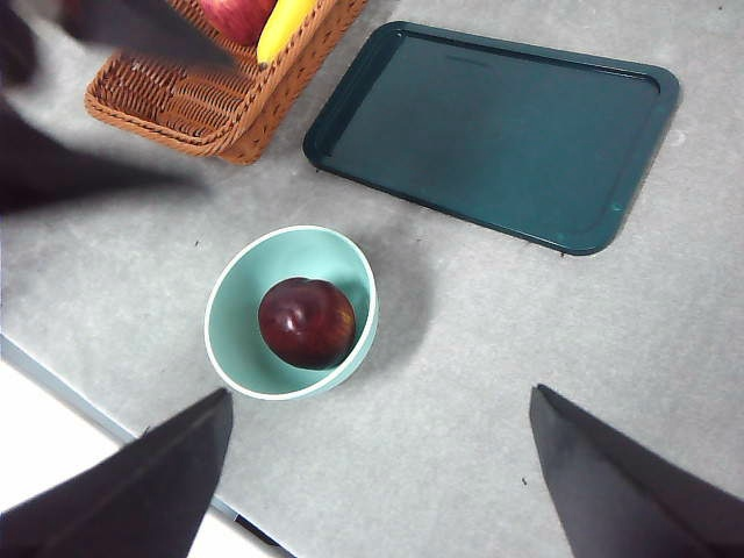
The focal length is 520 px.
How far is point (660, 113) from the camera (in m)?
0.375
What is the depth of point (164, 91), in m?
0.532
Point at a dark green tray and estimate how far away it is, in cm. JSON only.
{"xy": [500, 129], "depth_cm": 41.2}
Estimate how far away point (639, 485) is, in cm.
7.9
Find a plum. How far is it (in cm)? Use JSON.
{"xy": [308, 322], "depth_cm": 32.6}
